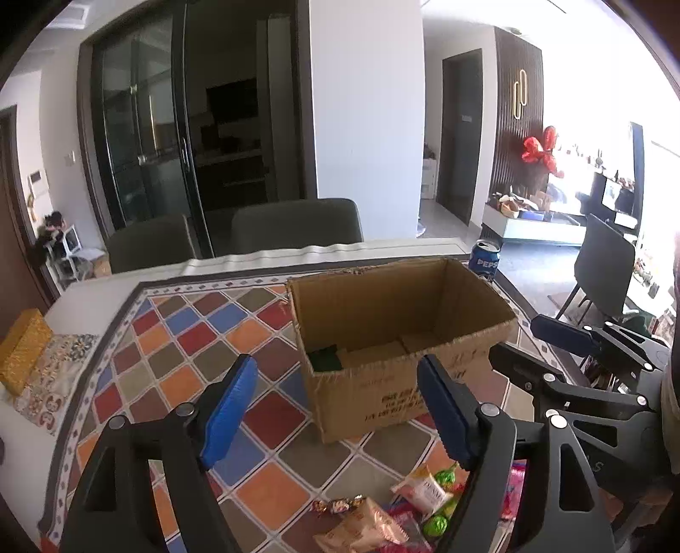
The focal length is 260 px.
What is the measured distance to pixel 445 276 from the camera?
1.177 feet

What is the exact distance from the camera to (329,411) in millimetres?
225

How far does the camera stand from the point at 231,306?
50.8 centimetres

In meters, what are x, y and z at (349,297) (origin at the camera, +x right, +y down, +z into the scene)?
(0.016, 0.010, 0.337)

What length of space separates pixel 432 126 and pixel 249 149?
250.0 cm

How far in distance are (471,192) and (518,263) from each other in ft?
3.589

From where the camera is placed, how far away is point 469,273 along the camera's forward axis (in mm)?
313

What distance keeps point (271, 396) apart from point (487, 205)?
8.421 ft

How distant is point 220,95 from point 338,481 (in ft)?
12.092

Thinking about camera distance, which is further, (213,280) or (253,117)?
(253,117)

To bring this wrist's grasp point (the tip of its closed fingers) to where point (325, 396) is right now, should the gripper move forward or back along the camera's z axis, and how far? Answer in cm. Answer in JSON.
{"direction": "forward", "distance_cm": 7.5}

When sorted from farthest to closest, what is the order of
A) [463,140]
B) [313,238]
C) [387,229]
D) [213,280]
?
[463,140] > [387,229] > [313,238] > [213,280]

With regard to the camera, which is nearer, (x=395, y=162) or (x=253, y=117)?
(x=395, y=162)

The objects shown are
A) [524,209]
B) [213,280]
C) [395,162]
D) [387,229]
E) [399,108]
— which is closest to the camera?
[213,280]

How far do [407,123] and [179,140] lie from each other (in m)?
1.279

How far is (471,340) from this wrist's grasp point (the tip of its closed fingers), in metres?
0.154

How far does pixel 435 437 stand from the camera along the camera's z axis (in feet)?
0.914

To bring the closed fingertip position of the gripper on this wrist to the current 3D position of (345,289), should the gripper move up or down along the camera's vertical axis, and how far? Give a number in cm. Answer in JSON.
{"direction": "up", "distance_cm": 3.5}

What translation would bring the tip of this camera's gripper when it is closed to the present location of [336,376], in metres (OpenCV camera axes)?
(0.000, 0.033, 0.065)

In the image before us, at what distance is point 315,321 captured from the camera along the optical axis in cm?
34.5

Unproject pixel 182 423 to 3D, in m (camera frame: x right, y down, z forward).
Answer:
(-0.051, 0.044, 0.066)

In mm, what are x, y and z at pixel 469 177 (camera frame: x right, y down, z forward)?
(1584, -1337, 2627)

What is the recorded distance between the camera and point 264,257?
66.5 centimetres

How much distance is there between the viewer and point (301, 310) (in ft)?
1.081

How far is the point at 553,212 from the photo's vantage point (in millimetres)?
2018

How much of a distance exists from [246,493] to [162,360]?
284 mm
